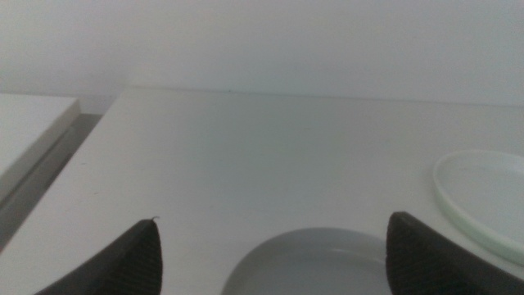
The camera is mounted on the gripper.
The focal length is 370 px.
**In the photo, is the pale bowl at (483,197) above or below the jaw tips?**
Above.

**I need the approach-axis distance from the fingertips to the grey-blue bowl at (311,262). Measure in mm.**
Roughly 166 millimeters.

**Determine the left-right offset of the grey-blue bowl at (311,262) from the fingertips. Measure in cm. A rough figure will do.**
Right: 4 centimeters.

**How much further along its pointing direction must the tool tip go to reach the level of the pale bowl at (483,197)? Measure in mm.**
Roughly 272 millimeters.

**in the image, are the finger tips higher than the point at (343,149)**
No.

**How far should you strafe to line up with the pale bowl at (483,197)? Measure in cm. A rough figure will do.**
Right: 25 centimeters.

